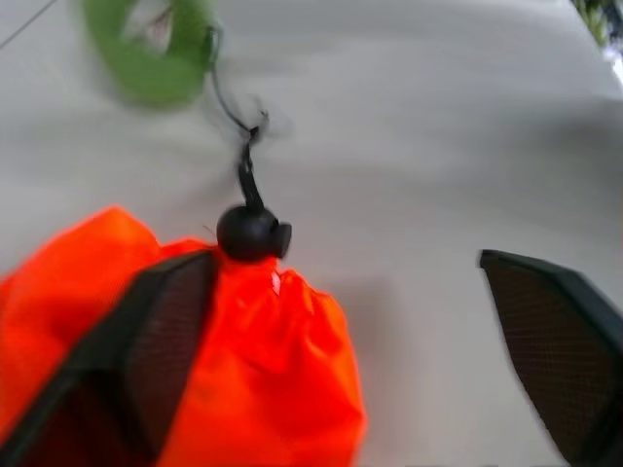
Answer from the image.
How far off is point <276, 364> from whoever took this picture, in inches?
~3.7 in.
How much greater is the camera distance to point <275, 138> than to point <298, 291>, in inches?
~2.9 in.
Give the depth of point <278, 139> relative to the camera. I need it in inches.
~6.9 in.
What is the distance between the camera and point <220, 383>, in inches?
~3.5 in.
Estimate how far from the lens point <257, 448> is. I need it in inches.
~3.3 in.
